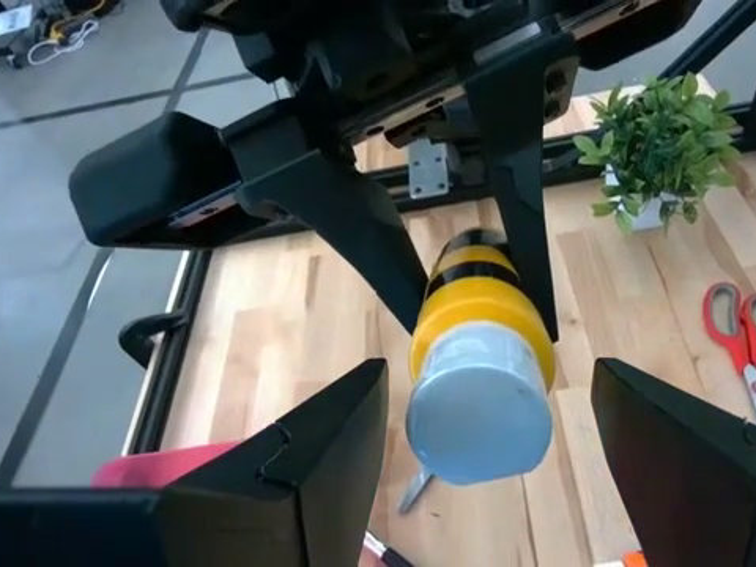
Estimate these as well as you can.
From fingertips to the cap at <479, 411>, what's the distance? 16 mm
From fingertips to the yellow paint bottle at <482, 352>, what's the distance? 14 mm
